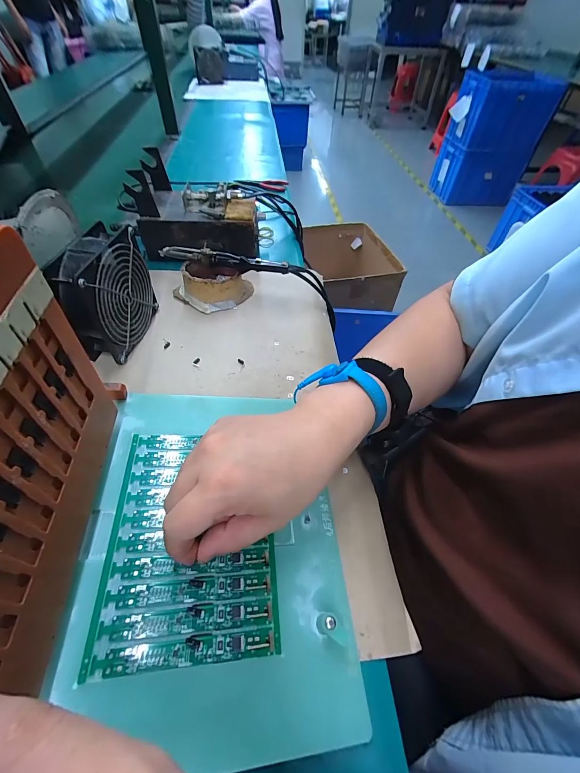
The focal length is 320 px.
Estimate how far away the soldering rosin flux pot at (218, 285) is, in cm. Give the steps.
Edge pixels: (178, 286), (251, 296)
Actual size ≈ 10.8 cm
Size in the image = √((251 - 178)² + (296 - 286)²) = 74 px
Depth = focal length × actual size / size in the image = 320 × 10.8 / 74 = 46.7 cm
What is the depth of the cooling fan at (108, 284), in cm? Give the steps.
Edge pixels: (79, 238), (138, 343)
Actual size ≈ 14.4 cm
Size in the image = √((138 - 79)² + (343 - 238)²) = 120 px
Depth = focal length × actual size / size in the image = 320 × 14.4 / 120 = 38.4 cm
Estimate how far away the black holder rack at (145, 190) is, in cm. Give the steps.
Edge pixels: (144, 147), (158, 217)
Actual size ≈ 11.1 cm
Size in the image = √((158 - 144)² + (217 - 147)²) = 71 px
Depth = focal length × actual size / size in the image = 320 × 11.1 / 71 = 50.0 cm
